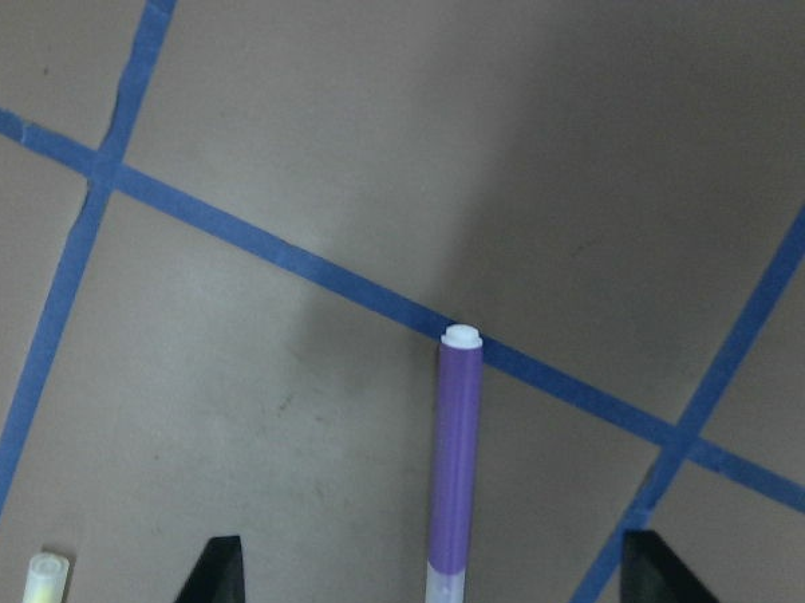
Relative to my fingers, the purple pen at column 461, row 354 is on my right.
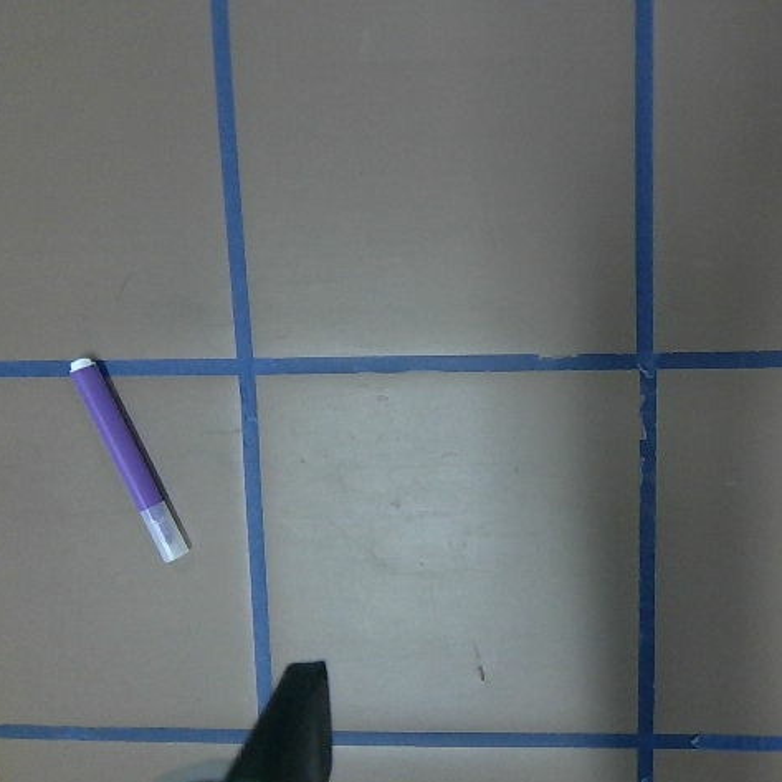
Relative to my fingers, the purple pen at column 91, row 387 is on my left.
